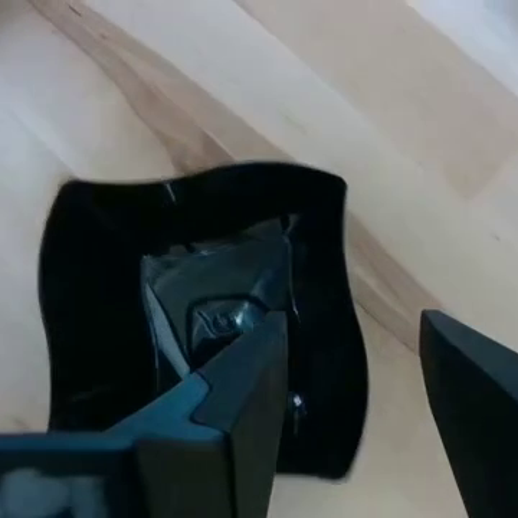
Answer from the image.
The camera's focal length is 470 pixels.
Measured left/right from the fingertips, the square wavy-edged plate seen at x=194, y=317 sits 4.9 cm to the left.
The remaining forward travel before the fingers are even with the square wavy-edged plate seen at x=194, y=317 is 3.3 cm.
